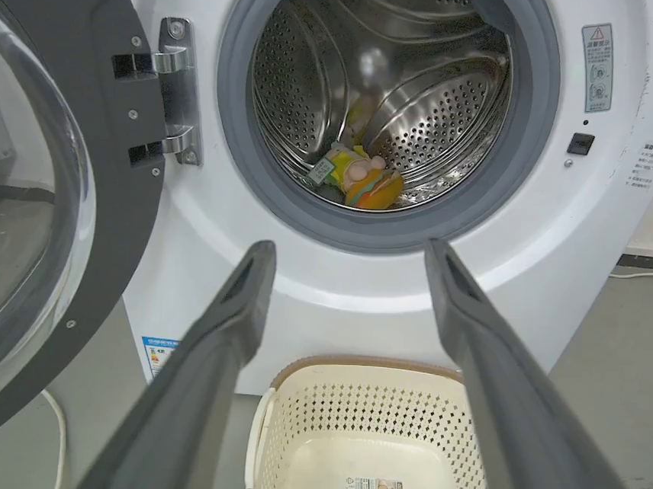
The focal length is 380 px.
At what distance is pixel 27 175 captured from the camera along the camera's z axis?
0.267 m

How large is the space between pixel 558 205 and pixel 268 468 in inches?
18.55

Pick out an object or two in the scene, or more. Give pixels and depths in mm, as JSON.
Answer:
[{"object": "drum", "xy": [362, 181], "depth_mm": 688}]

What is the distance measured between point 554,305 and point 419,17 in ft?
1.726

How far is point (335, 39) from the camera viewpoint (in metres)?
0.672

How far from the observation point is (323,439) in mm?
578

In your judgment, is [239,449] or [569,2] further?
[239,449]

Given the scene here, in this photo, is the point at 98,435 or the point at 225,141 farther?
the point at 98,435

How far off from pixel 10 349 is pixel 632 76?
540 mm

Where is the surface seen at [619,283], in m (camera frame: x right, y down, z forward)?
(0.812, 0.112, 0.966)

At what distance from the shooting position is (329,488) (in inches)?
20.73

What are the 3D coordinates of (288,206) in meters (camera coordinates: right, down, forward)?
(-0.045, -0.044, 0.441)

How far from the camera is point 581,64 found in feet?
1.067

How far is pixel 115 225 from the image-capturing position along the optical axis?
1.144 feet

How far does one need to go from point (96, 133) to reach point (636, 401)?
949mm

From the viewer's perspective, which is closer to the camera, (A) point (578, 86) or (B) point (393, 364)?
(A) point (578, 86)

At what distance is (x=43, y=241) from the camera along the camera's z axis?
0.287 m

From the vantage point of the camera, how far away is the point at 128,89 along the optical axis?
12.17 inches
